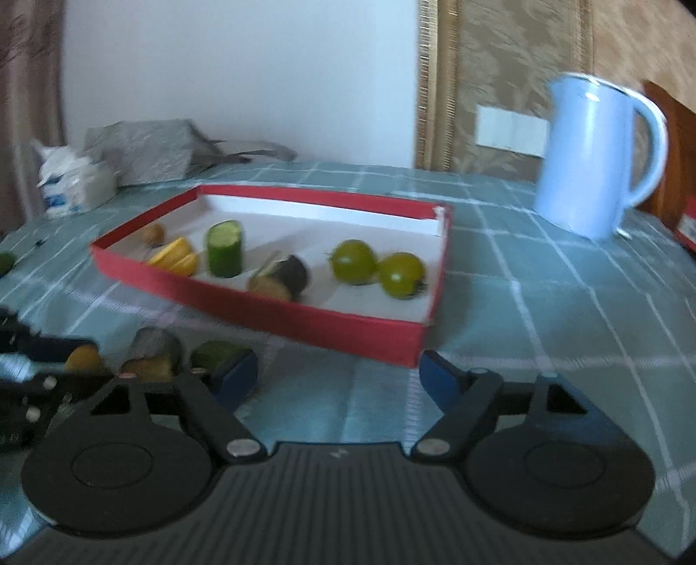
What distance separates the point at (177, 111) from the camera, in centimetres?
76.2 cm
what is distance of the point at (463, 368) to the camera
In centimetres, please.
18.3 cm
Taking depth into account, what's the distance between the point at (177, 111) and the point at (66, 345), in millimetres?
853 mm
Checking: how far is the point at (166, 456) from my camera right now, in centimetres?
4.9 cm
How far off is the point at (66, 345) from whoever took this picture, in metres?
0.147 m
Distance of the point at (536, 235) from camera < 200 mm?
no
